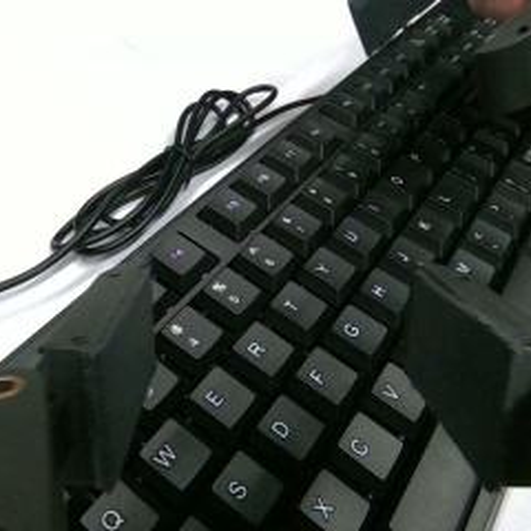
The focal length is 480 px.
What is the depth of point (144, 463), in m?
0.118
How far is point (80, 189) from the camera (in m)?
0.202
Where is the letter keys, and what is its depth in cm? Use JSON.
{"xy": [290, 332], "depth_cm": 14.6}
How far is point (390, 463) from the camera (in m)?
0.124
